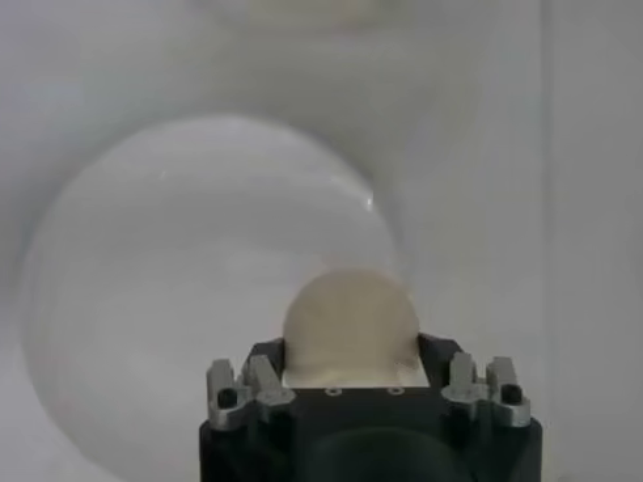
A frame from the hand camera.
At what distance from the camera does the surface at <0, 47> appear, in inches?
13.2 inches.

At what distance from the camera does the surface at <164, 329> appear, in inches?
14.4 inches.

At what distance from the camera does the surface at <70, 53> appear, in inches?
13.8 inches.

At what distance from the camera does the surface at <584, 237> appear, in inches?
19.7 inches.

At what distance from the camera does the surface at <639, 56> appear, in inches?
20.9 inches.

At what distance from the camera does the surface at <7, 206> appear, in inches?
13.3 inches.

